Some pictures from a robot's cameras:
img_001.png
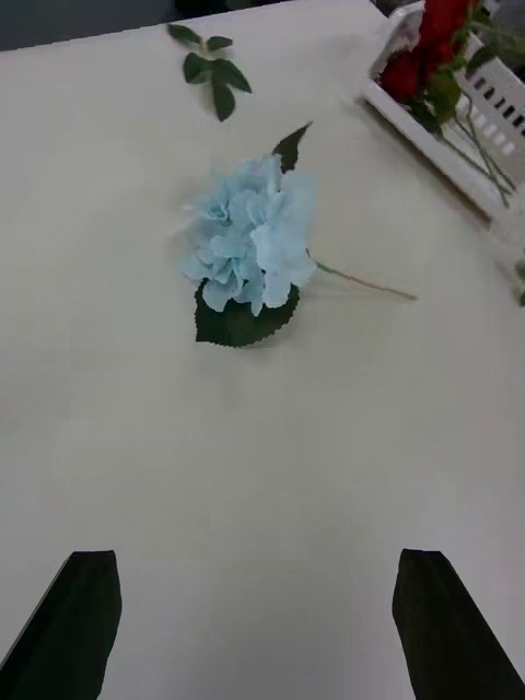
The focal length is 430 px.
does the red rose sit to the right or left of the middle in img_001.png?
right
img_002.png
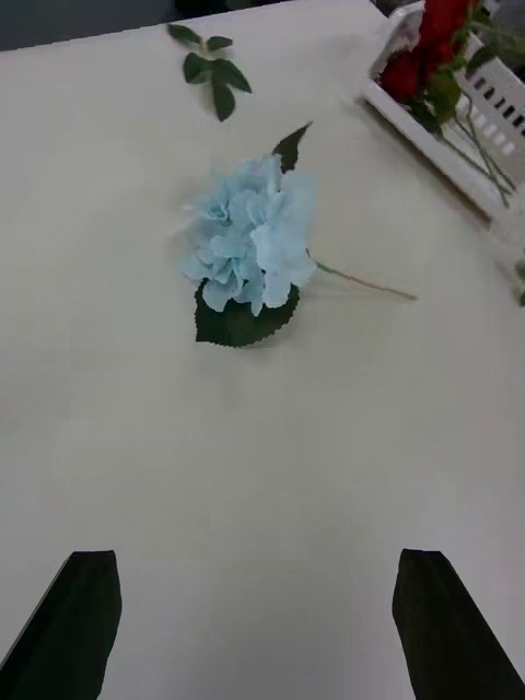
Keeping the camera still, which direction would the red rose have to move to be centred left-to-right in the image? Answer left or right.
left
